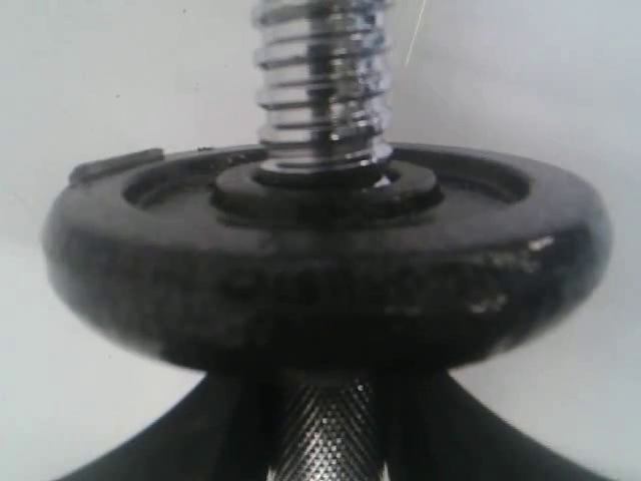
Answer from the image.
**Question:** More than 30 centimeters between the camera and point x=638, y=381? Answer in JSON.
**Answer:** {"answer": false}

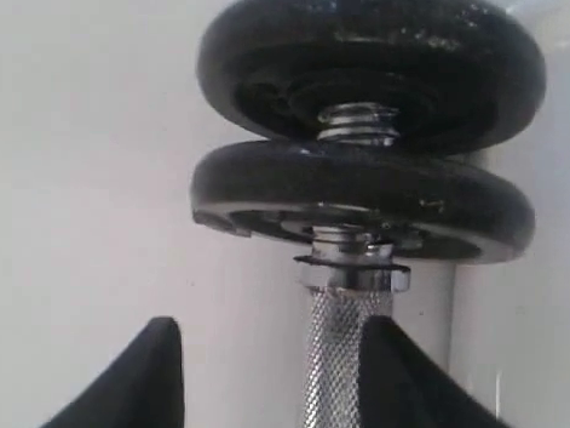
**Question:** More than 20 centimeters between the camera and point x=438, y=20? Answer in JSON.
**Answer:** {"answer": false}

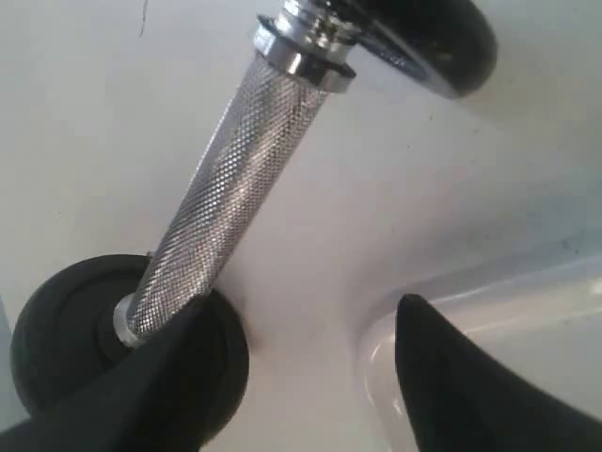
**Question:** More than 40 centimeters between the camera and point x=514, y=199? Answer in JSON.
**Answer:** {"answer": false}

